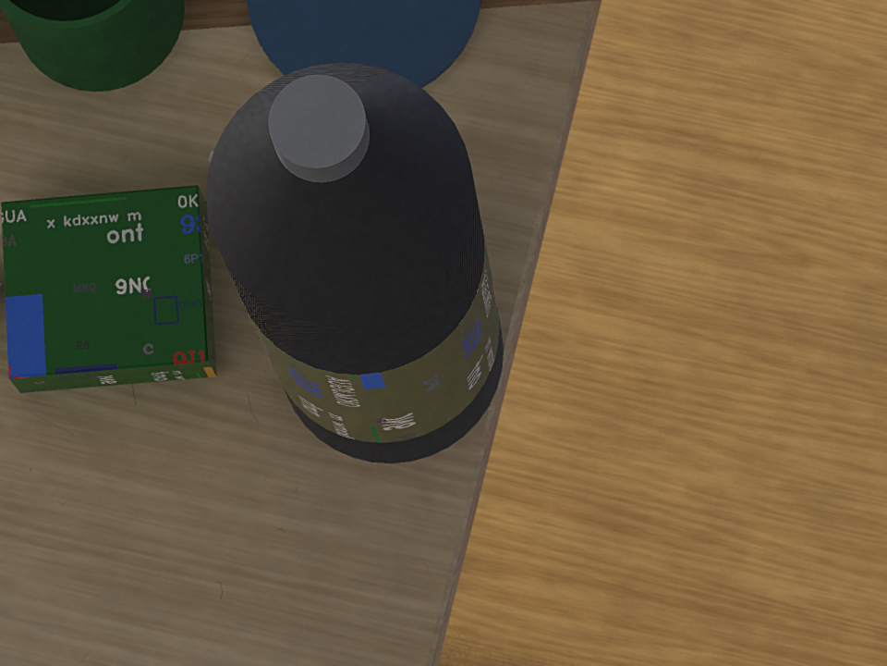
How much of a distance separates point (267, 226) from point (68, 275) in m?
0.260

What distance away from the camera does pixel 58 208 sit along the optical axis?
4.581 feet

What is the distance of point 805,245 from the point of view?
89.97 inches

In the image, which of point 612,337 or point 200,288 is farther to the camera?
point 612,337

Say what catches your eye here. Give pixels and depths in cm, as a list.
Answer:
- bottle (360, 258): 114.6 cm

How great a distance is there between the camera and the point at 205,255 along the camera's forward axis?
1401 millimetres

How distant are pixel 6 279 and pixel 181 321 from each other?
0.231 ft

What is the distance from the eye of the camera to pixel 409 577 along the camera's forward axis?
1.382 meters

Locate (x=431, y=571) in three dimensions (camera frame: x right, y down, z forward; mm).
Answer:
(-4, 92, 1382)

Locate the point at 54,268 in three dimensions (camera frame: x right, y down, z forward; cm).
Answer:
(-15.1, -2.5, 139.1)

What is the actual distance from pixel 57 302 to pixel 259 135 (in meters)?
0.265

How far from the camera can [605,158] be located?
2306 millimetres

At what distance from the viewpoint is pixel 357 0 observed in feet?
4.702

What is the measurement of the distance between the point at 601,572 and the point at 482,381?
0.906m

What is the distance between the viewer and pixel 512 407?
89.45 inches

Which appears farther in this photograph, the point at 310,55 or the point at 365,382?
the point at 310,55

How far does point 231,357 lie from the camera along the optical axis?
4.615 feet

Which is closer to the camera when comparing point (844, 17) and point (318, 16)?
point (318, 16)
